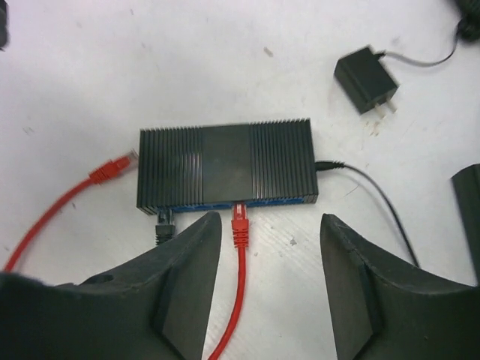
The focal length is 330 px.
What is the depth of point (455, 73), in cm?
31.4
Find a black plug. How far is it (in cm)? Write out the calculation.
Location: (368, 84)
Edge pixels: (350, 54), (381, 104)
Span in pixels = sqrt((381 - 350)**2 + (104 - 54)**2) = 59 px
Physical span ~ 5.2 cm
Depth = focal length * physical span / span in pixels = 330 * 5.2 / 59 = 29.1 cm
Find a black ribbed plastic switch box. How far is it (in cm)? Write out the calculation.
Location: (211, 166)
Edge pixels: (139, 172), (313, 160)
Span in pixels = sqrt((313 - 139)**2 + (172 - 160)**2) = 174 px
Physical span ~ 13.7 cm
Depth = focal length * physical span / span in pixels = 330 * 13.7 / 174 = 26.0 cm
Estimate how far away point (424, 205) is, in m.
0.275
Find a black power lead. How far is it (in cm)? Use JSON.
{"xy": [322, 165], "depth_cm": 26.8}
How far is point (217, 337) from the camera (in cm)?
24.3
